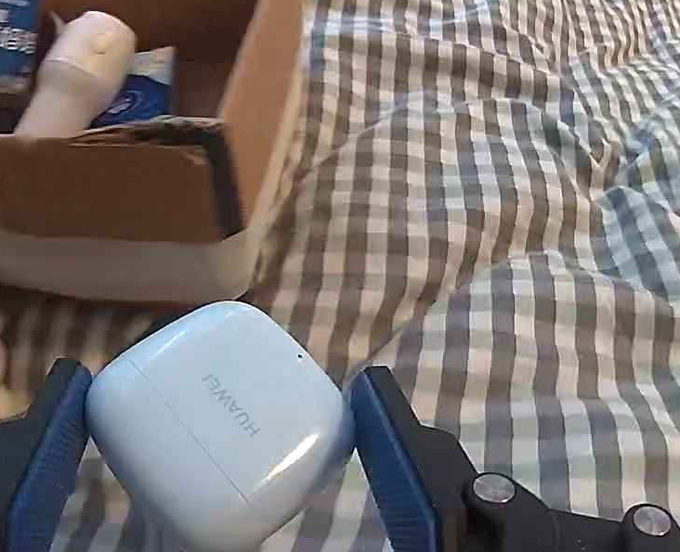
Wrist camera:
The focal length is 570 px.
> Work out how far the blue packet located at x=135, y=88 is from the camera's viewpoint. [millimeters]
The blue packet located at x=135, y=88 sits about 280 mm away.
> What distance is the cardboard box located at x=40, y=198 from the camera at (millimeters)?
Depth: 169 mm.
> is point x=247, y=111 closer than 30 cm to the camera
Yep.
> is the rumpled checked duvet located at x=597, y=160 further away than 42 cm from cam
Nope.
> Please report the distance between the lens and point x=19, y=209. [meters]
It's about 0.174 m away.
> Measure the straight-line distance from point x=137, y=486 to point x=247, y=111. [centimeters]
Estimated: 12.0 cm.
